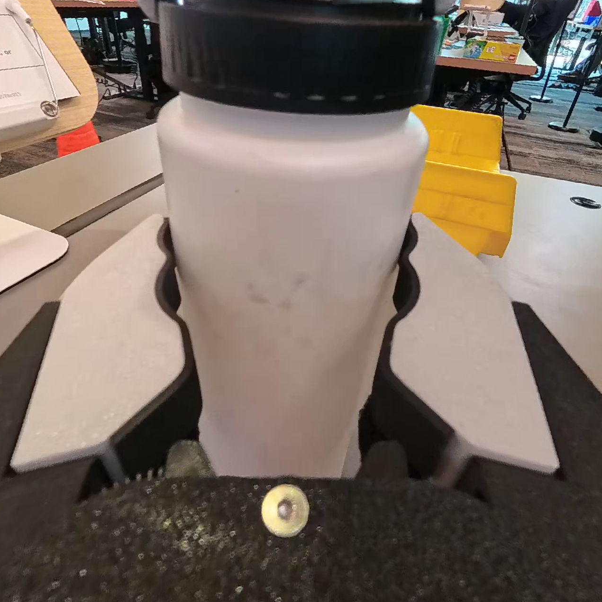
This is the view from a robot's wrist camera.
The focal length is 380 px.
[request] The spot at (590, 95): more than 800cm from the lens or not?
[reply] no
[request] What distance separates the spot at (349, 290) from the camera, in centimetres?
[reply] Roughly 9.9cm.
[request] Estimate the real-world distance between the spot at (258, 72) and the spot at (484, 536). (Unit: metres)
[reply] Looks like 0.077m.
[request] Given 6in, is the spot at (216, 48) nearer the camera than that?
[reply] yes
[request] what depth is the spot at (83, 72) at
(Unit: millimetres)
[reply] Around 299mm.
